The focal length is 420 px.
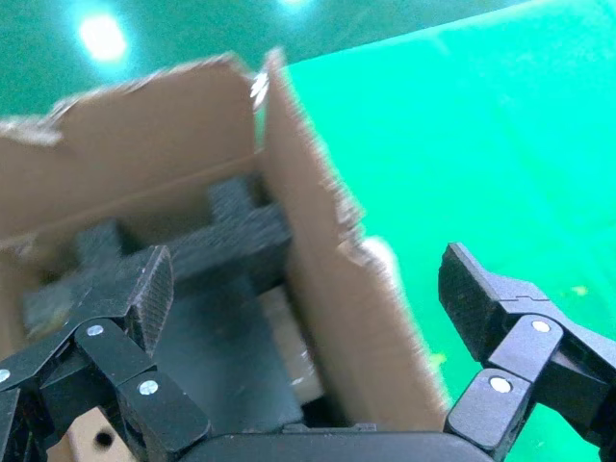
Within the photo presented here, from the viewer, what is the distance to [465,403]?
8.2cm

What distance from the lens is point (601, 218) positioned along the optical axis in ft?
1.691

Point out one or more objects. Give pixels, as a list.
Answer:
- carton wall (332, 290)

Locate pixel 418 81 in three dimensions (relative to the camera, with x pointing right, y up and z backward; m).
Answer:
(0.134, 0.184, -0.528)

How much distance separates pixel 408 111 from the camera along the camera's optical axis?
1.689 feet

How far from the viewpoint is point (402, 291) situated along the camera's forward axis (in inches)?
17.98

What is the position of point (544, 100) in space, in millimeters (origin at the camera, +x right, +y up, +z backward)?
(296, 164, -548)

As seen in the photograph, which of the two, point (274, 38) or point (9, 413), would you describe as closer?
point (9, 413)

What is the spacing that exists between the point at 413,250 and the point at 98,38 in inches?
17.29

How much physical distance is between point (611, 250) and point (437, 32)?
0.337 metres

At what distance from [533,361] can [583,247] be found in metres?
0.486

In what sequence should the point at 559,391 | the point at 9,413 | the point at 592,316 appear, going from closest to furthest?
the point at 9,413 < the point at 559,391 < the point at 592,316

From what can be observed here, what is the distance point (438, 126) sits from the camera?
20.29 inches

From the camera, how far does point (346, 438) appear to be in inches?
2.82

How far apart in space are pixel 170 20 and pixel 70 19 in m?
0.117

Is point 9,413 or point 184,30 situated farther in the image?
point 184,30

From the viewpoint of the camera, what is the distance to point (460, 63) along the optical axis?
0.544m

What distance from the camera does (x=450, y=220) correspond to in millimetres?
487
